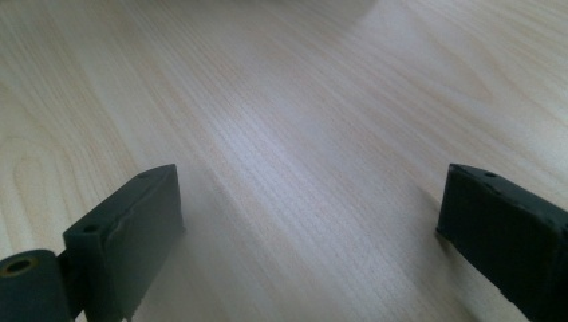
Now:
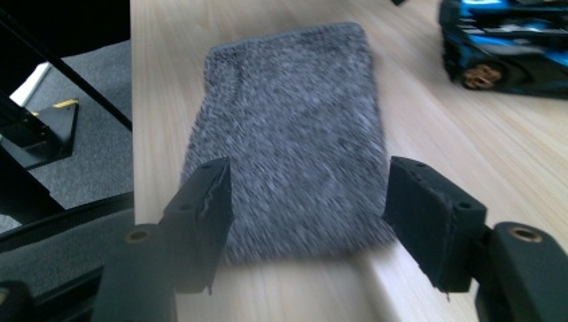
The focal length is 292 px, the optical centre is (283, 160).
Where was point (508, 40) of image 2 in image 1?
out of view
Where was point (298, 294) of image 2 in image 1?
out of view
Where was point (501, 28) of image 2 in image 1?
out of view
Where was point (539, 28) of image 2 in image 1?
out of view
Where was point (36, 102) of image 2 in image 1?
out of view
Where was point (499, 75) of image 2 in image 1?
out of view
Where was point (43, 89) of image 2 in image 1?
out of view
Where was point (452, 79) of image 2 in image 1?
out of view
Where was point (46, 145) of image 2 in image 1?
out of view
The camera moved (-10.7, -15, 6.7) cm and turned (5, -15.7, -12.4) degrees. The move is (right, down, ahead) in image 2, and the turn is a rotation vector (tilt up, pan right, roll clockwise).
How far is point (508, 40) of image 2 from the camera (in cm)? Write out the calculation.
In image 1: out of view, so can't triangulate
Estimated depth ≈ 16.3 cm
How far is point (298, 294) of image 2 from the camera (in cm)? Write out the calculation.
In image 1: out of view, so can't triangulate
Estimated depth ≈ 13.1 cm
